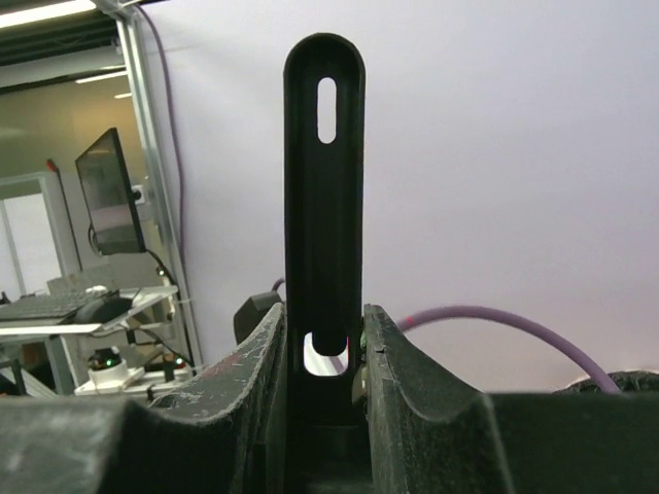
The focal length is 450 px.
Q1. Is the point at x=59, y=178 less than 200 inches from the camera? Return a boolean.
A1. true

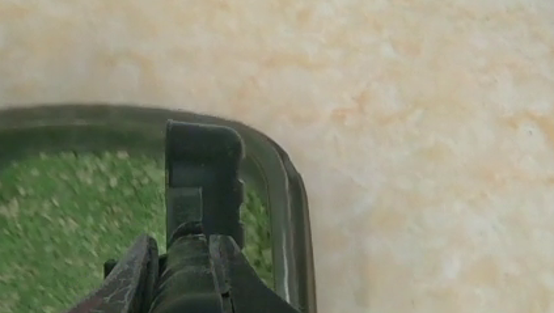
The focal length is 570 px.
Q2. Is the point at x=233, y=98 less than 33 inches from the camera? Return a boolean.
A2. true

